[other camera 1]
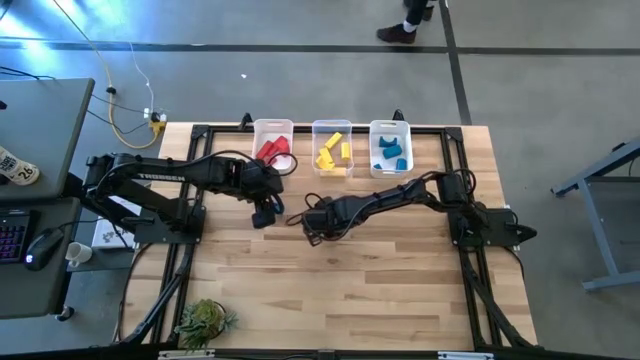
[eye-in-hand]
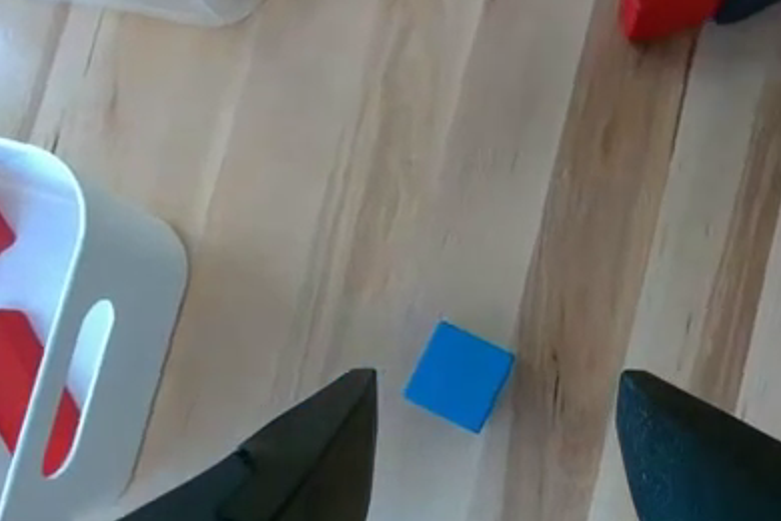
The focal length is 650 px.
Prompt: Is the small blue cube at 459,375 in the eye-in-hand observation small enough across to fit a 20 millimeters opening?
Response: No.

